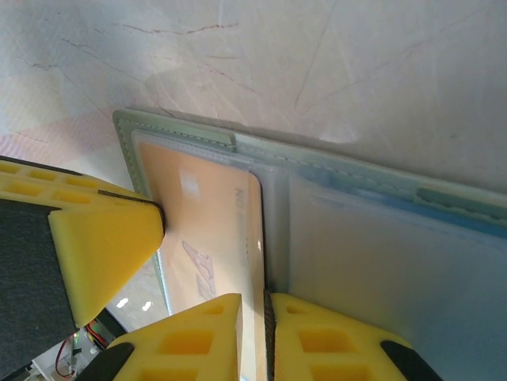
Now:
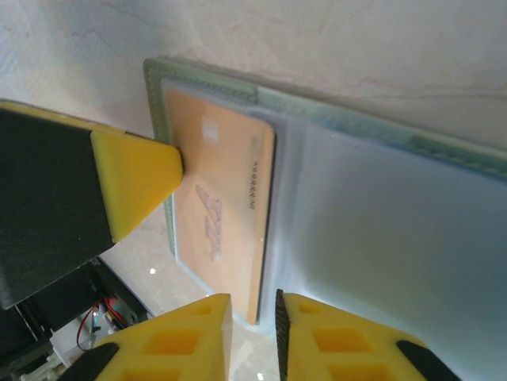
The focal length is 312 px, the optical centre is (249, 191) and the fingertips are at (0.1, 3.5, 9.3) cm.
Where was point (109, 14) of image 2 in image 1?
[71, 53]
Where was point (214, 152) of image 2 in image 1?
[197, 206]
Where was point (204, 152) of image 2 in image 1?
[186, 207]
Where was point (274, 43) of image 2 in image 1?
[246, 108]
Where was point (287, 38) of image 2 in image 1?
[259, 106]
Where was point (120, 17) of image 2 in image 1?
[84, 57]
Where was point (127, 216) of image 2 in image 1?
[94, 298]
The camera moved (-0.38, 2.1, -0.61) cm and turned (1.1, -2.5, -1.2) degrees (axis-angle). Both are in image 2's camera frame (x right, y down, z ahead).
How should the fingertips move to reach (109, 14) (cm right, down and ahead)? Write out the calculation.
In image 1: (71, 53)
Lens distortion: small
With the camera's turn undone = (71, 53) rotated by (-1.1, 2.5, 1.2) degrees = (93, 60)
Parallax in y = 60 - 14 = 46 px
Pixels from centre = 60 - 191 = -131 px
Depth = (focal length · move down - pixels from centre · move ahead) / parallax = (312 · 2.1 - (-131) · (-0.61)) / 46 = (655.2 - 79.91) / 46 = 575.29 / 46 = 12.5 cm
Right of the camera = (x - centre x) · depth / focal length = (109 - 249) · 12.5 / 312 = -5.6 cm
Down from the camera = (y - centre y) · depth / focal length = (14 - 191) · 12.5 / 312 = -7.1 cm
From the fingertips = (right, down, depth) - fingertips = (-5.6, -7.1, 12.5) - (0.1, 3.5, 9.3) = (-5.7, -10.6, 3.2) cm
Between the fingers? no
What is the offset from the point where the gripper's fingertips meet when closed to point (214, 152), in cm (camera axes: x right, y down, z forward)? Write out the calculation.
In image 1: (197, 206)
Lens distortion: small
With the camera's turn undone = (197, 206) rotated by (-1.1, 2.5, 1.2) degrees = (210, 211)
Parallax in y = 211 - 152 = 59 px
Pixels from centre = 211 - 191 = 20 px
Depth = (focal length · move down - pixels from centre · move ahead) / parallax = (312 · 2.1 - 20 · (-0.61)) / 59 = (655.2 - (-12.2)) / 59 = 667.4 / 59 = 11.3 cm
Right of the camera = (x - centre x) · depth / focal length = (214 - 249) · 11.3 / 312 = -1.3 cm
Down from the camera = (y - centre y) · depth / focal length = (152 - 191) · 11.3 / 312 = -1.4 cm
From the fingertips = (right, down, depth) - fingertips = (-1.3, -1.4, 11.3) - (0.1, 3.5, 9.3) = (-1.4, -4.9, 2.0) cm
Between the fingers? no
